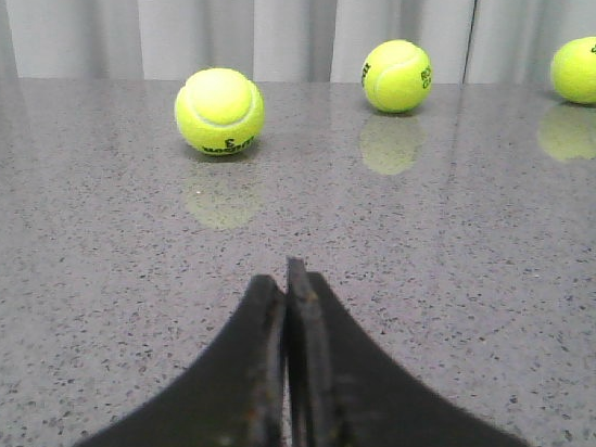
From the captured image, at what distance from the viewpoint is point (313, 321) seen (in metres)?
0.10

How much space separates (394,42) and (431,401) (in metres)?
0.49

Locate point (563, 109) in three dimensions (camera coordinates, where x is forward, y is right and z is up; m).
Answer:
(0.541, 0.268, 0.116)

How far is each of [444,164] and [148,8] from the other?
16.17 inches

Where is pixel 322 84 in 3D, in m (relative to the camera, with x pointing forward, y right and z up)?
(0.645, 0.031, 0.171)

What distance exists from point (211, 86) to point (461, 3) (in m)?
0.35

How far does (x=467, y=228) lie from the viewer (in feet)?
1.06

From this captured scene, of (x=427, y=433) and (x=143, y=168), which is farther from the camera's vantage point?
(x=143, y=168)

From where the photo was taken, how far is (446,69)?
0.64 meters

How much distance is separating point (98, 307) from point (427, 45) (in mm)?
515

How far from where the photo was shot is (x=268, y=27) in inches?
24.29

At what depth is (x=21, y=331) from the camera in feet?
0.79

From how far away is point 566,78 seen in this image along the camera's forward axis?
0.54 metres

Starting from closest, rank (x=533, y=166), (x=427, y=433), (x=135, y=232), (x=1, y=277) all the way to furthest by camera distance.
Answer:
(x=427, y=433) < (x=1, y=277) < (x=135, y=232) < (x=533, y=166)

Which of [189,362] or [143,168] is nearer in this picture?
[189,362]

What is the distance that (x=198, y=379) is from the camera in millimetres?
77

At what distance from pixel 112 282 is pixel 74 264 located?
0.103 feet

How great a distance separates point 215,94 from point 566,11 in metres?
0.46

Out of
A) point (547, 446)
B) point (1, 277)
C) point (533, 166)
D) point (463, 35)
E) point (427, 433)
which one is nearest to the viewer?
point (427, 433)

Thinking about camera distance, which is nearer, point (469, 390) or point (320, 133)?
point (469, 390)

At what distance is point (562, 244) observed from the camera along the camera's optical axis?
306mm

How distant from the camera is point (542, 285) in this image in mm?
272

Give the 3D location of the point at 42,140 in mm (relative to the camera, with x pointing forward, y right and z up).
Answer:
(466, -226, 74)
